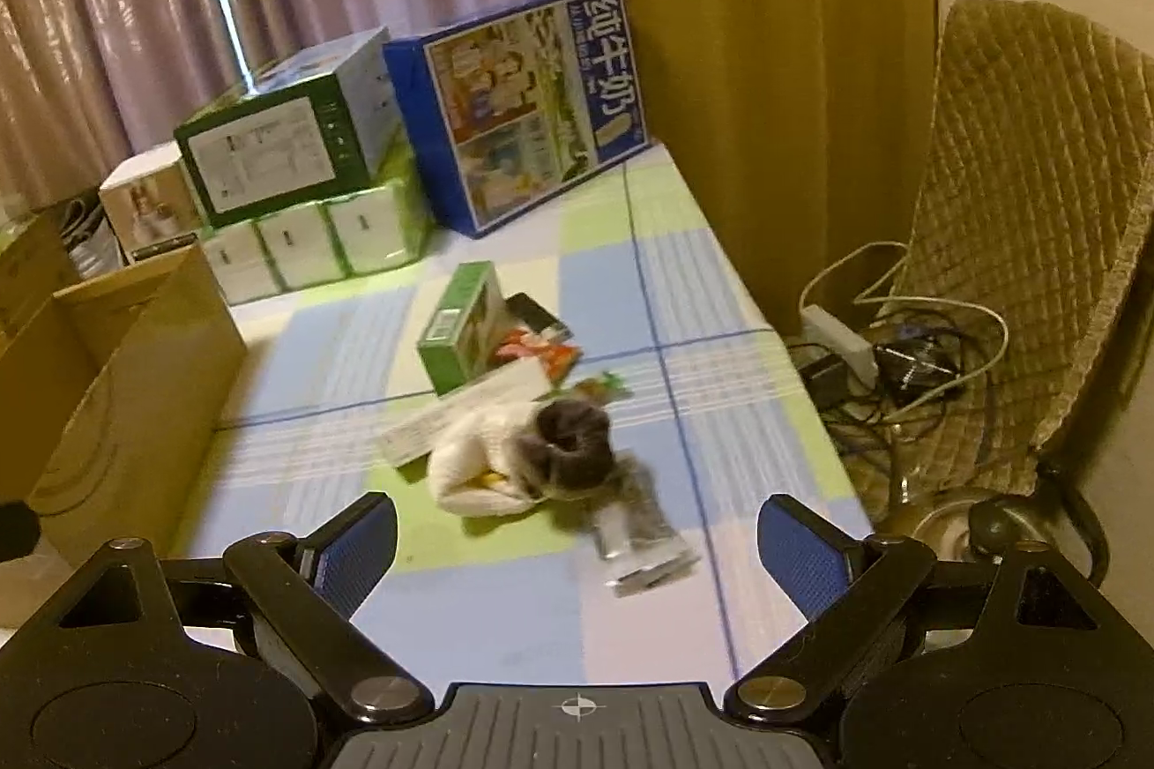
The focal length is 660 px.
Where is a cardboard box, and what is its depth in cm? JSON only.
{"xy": [517, 102], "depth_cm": 67.7}
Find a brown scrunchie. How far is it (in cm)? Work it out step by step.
Pixel: (567, 449)
Edges: (516, 444), (609, 444)
Apparent size = 609 - 516 = 93 px
Physical size ~ 5.2 cm
Depth = focal length * physical size / apparent size = 660 * 5.2 / 93 = 36.9 cm
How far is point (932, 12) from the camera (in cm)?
78.9
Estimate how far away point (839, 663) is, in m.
0.061
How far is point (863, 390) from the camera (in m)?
0.841
